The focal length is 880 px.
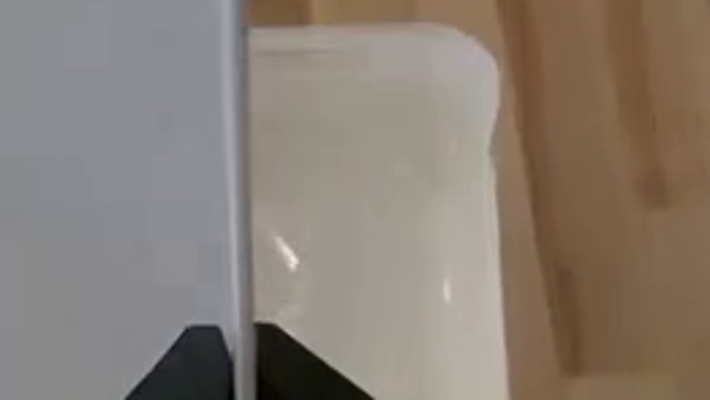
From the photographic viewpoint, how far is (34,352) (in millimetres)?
224

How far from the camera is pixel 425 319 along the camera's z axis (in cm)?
38.6

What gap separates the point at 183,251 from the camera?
23.1 cm

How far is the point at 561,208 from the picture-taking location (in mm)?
404

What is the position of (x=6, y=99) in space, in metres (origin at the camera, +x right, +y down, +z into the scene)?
(-0.094, -0.028, 0.227)

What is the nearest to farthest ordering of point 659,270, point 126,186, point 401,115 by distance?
point 126,186
point 401,115
point 659,270

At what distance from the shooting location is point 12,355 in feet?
0.73

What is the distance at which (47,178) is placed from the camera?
0.745 ft

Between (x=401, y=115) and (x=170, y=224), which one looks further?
(x=401, y=115)

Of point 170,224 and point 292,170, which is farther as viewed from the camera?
point 292,170

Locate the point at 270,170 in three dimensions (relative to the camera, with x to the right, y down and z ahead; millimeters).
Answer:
(-34, -12, 350)

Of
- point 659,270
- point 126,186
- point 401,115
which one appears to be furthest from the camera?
point 659,270

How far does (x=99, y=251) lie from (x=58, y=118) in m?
0.04

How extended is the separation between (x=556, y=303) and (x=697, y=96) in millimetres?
114

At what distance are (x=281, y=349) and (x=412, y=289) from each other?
0.29m

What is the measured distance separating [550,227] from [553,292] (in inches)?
1.13

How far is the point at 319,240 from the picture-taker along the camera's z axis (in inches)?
15.52

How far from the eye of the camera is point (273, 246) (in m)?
0.39

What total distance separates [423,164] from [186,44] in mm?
144

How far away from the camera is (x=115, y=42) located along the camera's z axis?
231mm

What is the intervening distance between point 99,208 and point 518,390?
8.36 inches

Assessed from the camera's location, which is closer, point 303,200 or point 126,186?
point 126,186

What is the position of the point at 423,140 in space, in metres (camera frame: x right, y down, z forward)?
(0.024, -0.022, 0.346)
